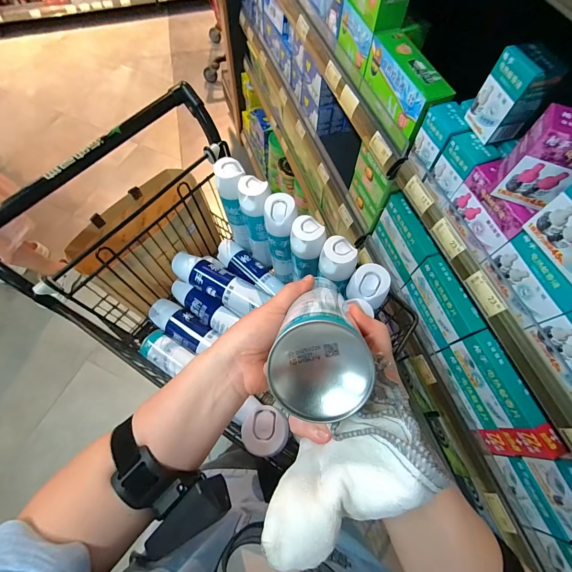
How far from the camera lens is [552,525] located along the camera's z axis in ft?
1.706

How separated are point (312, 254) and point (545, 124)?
34.0 centimetres

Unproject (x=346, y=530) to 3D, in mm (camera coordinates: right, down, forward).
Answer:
(76, 307, 384)

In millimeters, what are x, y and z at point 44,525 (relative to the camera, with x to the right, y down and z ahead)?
(-182, 180, 231)

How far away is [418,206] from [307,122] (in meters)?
0.622

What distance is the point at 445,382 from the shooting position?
2.223 feet

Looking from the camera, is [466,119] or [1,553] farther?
[466,119]

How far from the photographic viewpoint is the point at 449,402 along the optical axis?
0.682m

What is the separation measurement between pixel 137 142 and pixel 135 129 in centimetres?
183.0

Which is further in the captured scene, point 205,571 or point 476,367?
point 476,367

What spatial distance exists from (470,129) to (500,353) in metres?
0.375

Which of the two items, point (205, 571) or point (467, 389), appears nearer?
point (205, 571)

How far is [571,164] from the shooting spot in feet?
1.091

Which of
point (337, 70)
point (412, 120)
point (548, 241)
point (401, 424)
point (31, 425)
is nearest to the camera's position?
point (401, 424)

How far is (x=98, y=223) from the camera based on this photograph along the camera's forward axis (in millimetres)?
693

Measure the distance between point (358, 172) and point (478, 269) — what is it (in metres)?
0.412

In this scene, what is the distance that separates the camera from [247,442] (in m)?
0.384

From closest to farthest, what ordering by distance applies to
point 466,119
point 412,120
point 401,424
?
point 401,424 < point 466,119 < point 412,120

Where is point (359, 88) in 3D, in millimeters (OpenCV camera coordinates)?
(156, -422, 644)

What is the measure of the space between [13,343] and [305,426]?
1852mm

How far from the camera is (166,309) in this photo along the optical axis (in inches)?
27.66

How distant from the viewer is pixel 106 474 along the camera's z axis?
24.4cm

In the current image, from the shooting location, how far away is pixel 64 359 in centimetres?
148.2
